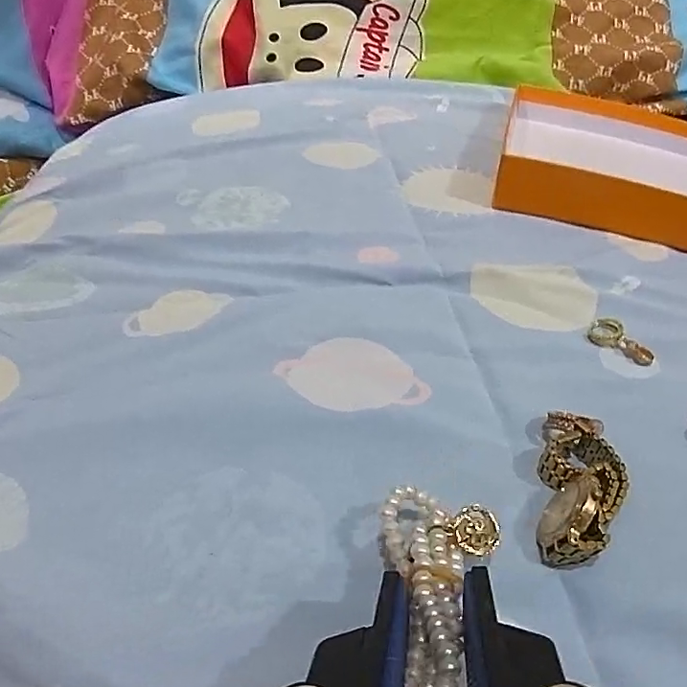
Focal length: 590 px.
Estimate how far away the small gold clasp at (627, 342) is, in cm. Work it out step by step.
True span ≈ 2.8 cm
Opposite edges: (590, 325), (653, 354)
Apparent span = √((653 - 590)² + (354 - 325)²) = 69 px
Depth = focal length × true span / apparent span = 590 × 2.8 / 69 = 23.9 cm
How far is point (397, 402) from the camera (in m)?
0.192
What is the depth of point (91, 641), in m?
0.125
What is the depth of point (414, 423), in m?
0.187
